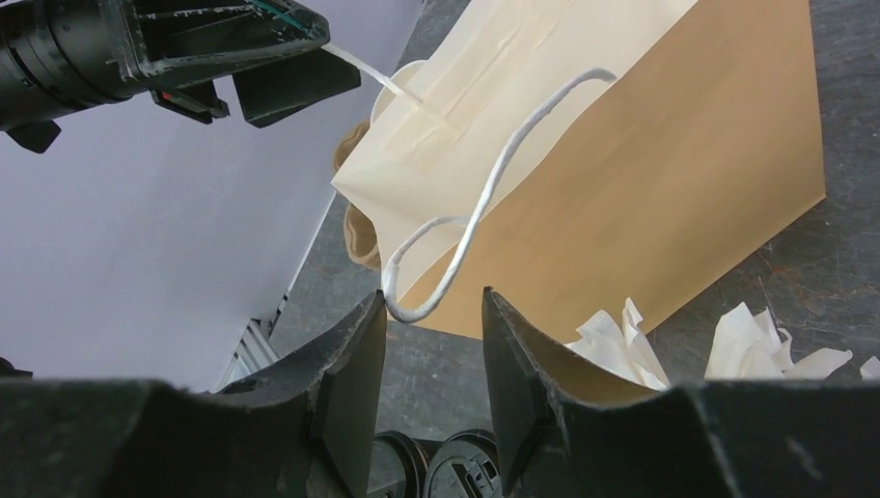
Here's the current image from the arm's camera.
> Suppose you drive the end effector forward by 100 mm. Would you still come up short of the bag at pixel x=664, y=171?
no
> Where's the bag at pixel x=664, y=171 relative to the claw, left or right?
right
